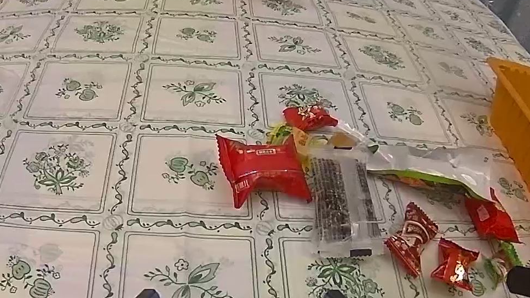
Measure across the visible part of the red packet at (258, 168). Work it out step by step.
Real size ≈ 5.5 cm
Edges: (223, 172), (301, 164)
Apparent size = √((301 − 223)² + (172 − 164)²) = 78 px
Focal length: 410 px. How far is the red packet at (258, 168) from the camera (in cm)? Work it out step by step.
Depth = focal length × real size / apparent size = 410 × 5.5 / 78 = 28.9 cm
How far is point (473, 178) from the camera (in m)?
0.295
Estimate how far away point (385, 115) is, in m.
0.368
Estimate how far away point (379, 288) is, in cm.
26.0
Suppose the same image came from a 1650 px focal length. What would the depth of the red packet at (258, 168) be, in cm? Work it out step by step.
Depth = focal length × real size / apparent size = 1650 × 5.5 / 78 = 116.3 cm
